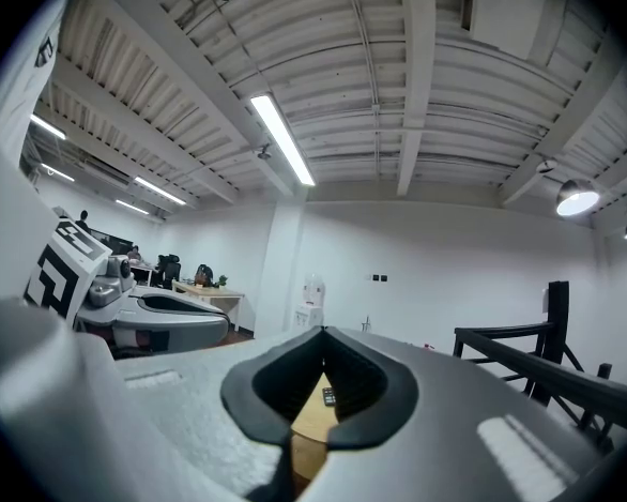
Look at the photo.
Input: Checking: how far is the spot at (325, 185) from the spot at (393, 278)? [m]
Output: about 1.8 m
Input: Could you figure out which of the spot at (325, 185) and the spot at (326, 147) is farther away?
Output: the spot at (325, 185)
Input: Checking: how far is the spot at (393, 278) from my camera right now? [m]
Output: about 2.0 m
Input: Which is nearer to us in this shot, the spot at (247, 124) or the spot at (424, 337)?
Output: the spot at (247, 124)
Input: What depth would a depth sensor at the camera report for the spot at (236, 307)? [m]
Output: about 2.7 m
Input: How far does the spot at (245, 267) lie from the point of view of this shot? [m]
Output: about 2.8 m
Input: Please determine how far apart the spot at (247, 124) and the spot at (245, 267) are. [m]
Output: about 2.2 m
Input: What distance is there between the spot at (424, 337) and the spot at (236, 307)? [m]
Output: about 3.0 m
